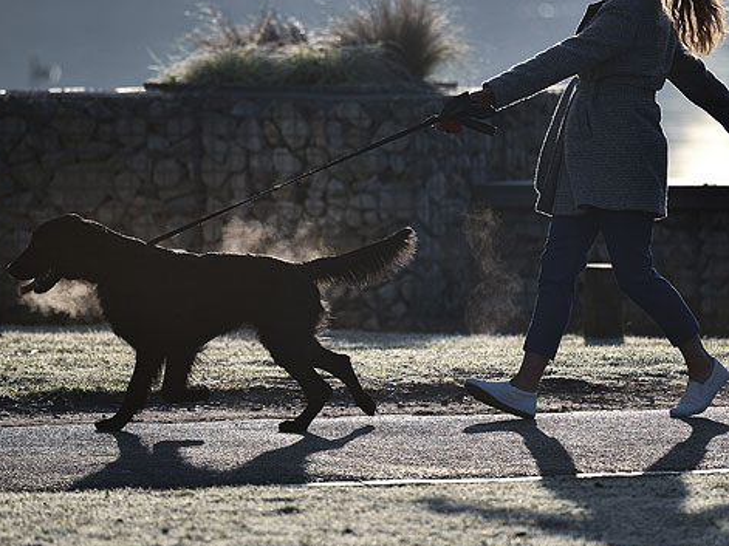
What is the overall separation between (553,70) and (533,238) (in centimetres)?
1581

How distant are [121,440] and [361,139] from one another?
15.7 m

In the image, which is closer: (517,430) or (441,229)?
(517,430)

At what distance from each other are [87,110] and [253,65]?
183 centimetres

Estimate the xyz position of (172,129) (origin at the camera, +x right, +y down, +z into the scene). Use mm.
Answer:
(-1643, -1232, 29155)

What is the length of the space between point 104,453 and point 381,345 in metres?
9.26

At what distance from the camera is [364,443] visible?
1337cm

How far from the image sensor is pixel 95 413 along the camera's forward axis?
15.7m

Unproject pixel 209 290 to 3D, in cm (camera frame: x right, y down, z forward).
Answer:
(-64, 7, 1410)

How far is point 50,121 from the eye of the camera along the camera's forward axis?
29.3m

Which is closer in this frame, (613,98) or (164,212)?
(613,98)

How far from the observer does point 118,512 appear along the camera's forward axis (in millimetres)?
10790

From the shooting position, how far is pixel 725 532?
33.7 ft

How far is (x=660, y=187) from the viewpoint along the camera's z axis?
1413 cm

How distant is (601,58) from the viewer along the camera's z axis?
13.9 meters

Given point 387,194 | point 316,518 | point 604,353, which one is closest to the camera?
point 316,518

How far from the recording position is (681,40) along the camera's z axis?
1485cm

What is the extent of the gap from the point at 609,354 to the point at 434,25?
1325 cm

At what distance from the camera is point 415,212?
2903 centimetres

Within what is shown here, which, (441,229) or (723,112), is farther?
(441,229)

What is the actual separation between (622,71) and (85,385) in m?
4.02

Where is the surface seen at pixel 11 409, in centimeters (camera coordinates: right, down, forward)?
(-166, 64, 1603)

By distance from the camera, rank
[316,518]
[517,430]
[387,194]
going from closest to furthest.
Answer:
[316,518] < [517,430] < [387,194]
